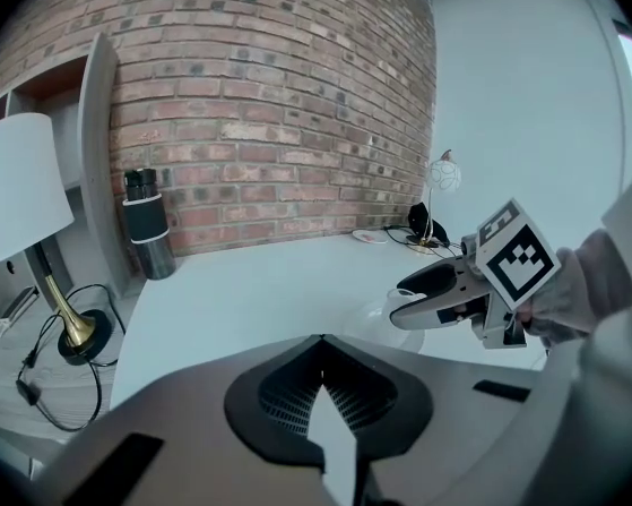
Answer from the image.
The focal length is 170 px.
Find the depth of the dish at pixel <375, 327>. 26.8 cm
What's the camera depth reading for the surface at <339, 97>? 46.6 cm
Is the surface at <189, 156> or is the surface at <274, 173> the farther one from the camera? The surface at <274, 173>
